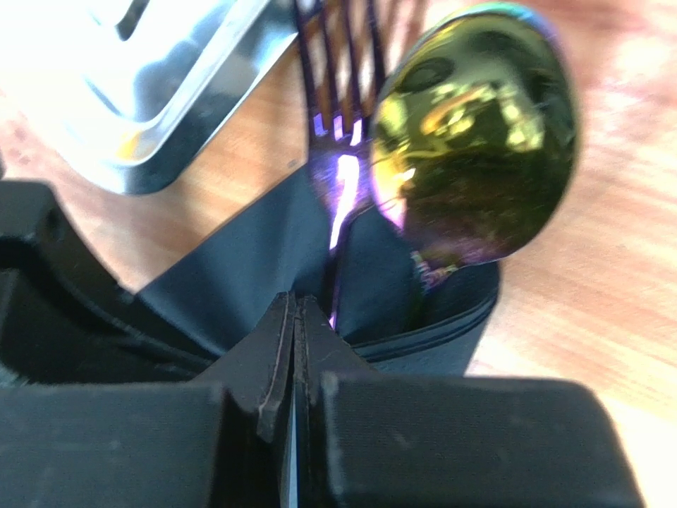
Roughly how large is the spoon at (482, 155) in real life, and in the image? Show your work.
Real span ≈ 4.7 cm
Edges: (425, 35), (524, 245)
Apparent span = √((524 − 425)² + (245 − 35)²) = 232 px
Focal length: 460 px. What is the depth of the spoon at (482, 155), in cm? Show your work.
Distance = focal length × real span ÷ apparent span = 460 × 4.7 ÷ 232 = 9.3 cm
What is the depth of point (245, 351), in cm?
9.7
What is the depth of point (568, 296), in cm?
11.6
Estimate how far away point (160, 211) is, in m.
0.169
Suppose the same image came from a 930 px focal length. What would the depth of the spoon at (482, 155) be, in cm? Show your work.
Distance = focal length × real span ÷ apparent span = 930 × 4.7 ÷ 232 = 18.8 cm
